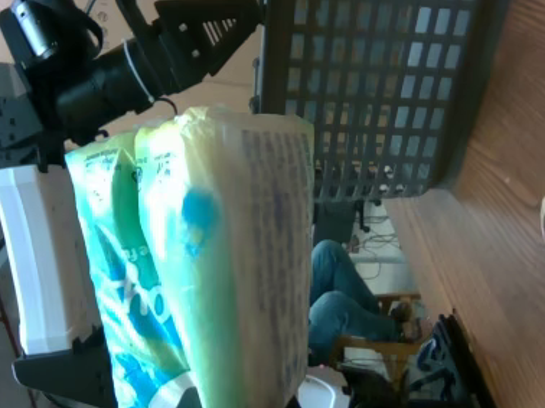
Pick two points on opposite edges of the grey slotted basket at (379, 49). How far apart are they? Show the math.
True span ≈ 27.2 cm
Edge pixels: (258, 93), (480, 93)
Span in the image = 480 − 258 = 222 px
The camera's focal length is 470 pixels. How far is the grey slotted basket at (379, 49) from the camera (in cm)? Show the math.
Depth = focal length × true span ÷ span in the image = 470 × 27.2 ÷ 222 = 57.6 cm
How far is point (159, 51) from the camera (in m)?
0.38
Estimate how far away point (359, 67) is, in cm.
53.6
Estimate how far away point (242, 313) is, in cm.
7.2
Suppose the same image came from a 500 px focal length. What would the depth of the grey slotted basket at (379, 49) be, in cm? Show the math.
Depth = focal length × true span ÷ span in the image = 500 × 27.2 ÷ 222 = 61.3 cm
